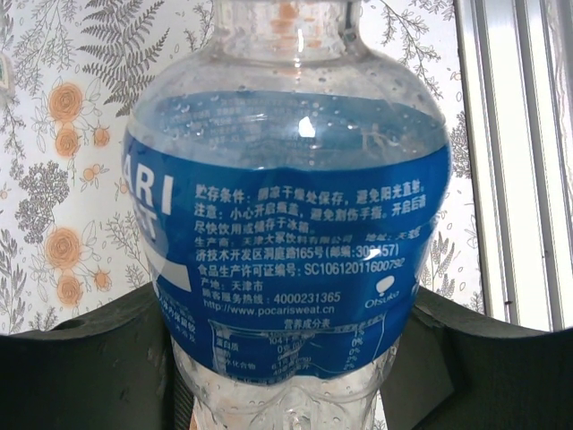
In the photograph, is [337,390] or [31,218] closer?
[337,390]

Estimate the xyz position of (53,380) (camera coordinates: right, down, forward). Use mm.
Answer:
(-33, 24, 50)

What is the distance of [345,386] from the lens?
74mm

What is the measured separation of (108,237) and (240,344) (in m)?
0.319

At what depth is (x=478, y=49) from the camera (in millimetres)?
281

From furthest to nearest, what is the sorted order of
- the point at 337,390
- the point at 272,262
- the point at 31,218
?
the point at 31,218 > the point at 337,390 > the point at 272,262

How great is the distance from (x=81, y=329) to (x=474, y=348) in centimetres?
7.3

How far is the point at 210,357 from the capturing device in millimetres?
65

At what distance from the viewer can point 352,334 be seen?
2.45 inches

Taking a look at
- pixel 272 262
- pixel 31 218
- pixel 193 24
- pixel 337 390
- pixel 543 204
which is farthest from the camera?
pixel 31 218

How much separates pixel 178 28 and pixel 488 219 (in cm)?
32.4

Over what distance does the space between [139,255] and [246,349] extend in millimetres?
298

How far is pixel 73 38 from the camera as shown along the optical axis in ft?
1.161

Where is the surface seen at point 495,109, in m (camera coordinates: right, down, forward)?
(0.169, -0.084, 0.277)

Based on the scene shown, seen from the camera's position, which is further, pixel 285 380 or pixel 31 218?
pixel 31 218

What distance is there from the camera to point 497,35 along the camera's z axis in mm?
279

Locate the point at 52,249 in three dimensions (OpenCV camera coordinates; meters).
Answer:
(-0.231, 0.034, 0.348)

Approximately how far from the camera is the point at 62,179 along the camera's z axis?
1.145 feet

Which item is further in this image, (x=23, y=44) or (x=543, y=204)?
(x=23, y=44)

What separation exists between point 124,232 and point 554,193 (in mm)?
367

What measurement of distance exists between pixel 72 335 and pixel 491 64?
1.085 ft

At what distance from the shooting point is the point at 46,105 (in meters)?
0.357

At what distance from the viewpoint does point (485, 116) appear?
278mm
